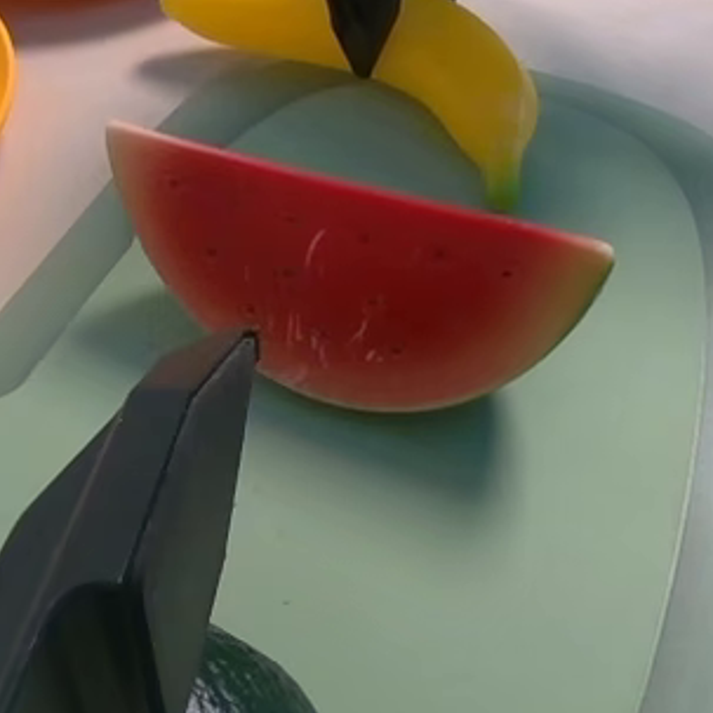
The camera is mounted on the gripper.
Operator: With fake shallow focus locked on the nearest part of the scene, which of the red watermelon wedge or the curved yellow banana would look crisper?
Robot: the red watermelon wedge
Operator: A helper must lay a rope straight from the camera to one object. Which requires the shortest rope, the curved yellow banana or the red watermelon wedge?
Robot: the red watermelon wedge
